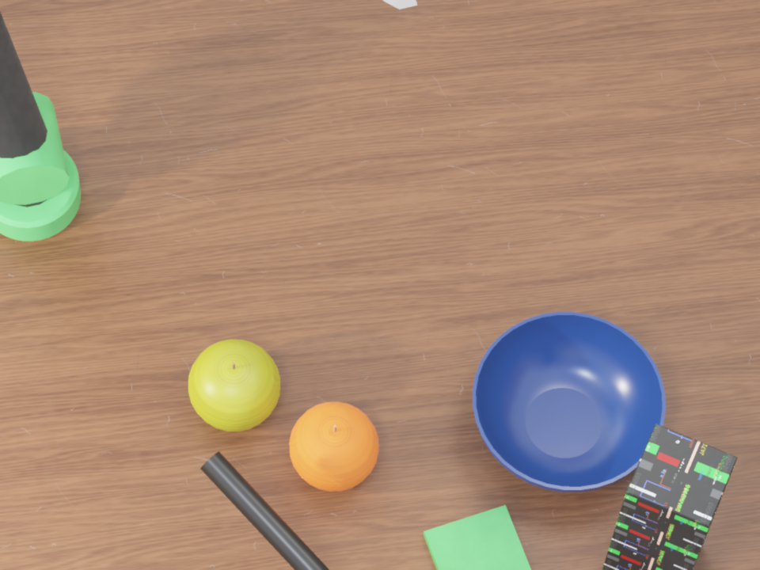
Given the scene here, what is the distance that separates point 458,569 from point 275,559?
6.28 inches

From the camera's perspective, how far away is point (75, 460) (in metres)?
2.453

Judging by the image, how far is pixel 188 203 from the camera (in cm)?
256.6

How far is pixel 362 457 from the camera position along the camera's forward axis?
2399 mm

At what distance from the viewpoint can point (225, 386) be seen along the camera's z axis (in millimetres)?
2409

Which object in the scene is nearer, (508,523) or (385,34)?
(508,523)

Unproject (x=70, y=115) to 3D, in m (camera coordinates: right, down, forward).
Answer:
(-0.291, -0.159, 2.602)

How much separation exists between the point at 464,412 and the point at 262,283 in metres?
0.222

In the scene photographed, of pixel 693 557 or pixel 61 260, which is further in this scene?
pixel 61 260

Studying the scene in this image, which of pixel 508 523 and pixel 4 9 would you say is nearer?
pixel 508 523

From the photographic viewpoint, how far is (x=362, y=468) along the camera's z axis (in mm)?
2404

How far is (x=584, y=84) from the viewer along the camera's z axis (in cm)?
263.4

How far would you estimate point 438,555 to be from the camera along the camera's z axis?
95.13 inches

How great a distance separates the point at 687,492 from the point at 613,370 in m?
0.269

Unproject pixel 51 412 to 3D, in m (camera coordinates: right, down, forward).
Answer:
(-0.293, 0.114, 2.472)

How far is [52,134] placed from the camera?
8.073 feet

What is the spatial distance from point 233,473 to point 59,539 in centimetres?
19.5
